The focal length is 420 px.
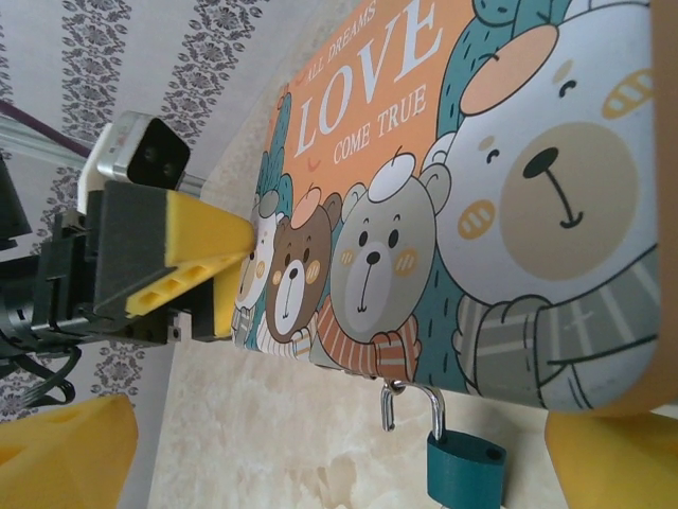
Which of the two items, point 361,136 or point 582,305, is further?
point 361,136

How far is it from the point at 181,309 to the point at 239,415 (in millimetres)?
151

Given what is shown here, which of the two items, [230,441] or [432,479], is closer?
[432,479]

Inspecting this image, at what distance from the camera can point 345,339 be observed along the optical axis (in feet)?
0.362

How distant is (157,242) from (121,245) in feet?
0.054

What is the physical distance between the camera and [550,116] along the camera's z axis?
7.1 cm

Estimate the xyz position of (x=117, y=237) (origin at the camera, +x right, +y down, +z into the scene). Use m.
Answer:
(-0.093, -0.009, 0.174)

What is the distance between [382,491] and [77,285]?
16.6 cm

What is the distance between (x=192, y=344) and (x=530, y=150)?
1.881ft

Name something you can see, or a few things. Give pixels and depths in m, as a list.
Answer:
- table (265, 445): 0.305 m
- padlock (466, 472): 0.130 m

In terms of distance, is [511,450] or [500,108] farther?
[511,450]

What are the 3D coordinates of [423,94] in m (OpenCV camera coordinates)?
(0.021, -0.041, 0.104)

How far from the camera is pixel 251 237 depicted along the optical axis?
7.42 inches

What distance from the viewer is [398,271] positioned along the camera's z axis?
0.098 metres

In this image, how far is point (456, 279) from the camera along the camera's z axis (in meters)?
0.082

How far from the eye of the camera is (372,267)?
0.107 meters

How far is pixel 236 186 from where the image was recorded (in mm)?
551

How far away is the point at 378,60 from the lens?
12.8cm
